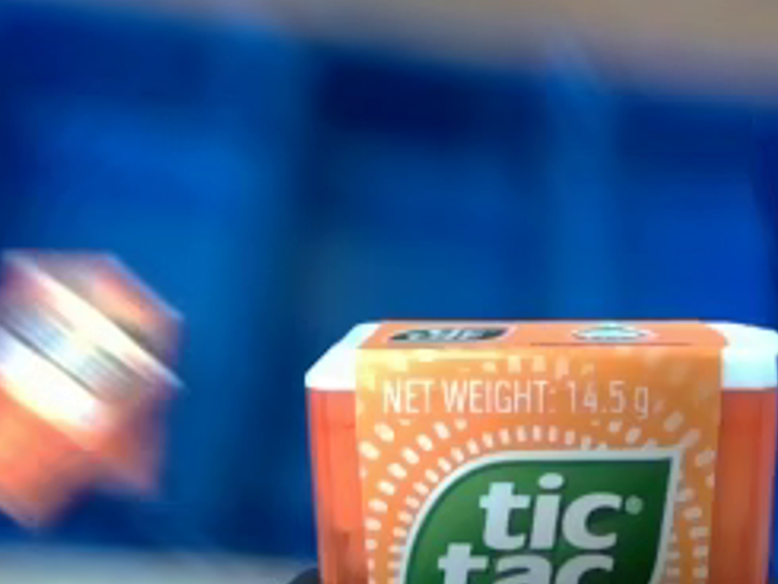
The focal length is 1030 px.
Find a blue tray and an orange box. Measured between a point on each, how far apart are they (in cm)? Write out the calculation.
Blue tray: at (338, 169), depth ≈ 37.1 cm
Orange box: at (541, 452), depth ≈ 7.9 cm
Difference in the image plane ≈ 8.3 cm
Depth difference = 37.1 - 7.9 = 29.2 cm
Total distance = √(difference in the image plane² + depth difference²) = √(8.3² + 29.2²) = 30.4 cm
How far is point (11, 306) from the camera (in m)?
0.33
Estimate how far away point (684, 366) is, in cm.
7.9
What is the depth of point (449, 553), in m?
0.08
